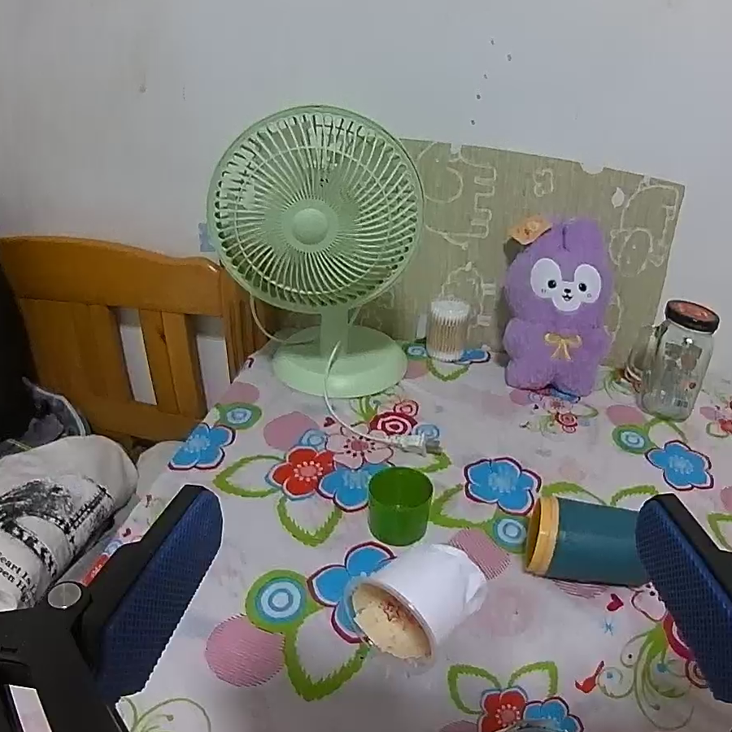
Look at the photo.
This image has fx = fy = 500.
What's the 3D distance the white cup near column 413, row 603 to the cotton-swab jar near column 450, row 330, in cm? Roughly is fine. Roughly 44 centimeters.
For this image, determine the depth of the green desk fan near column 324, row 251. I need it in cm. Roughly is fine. It's about 46 centimeters away.
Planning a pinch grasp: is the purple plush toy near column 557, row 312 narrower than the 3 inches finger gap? no
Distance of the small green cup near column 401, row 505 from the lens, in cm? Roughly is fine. The small green cup near column 401, row 505 sits about 41 centimeters away.
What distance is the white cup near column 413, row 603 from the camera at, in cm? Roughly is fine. Depth: 26 centimeters.
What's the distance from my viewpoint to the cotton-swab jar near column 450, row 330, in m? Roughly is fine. Estimated at 0.67 meters.
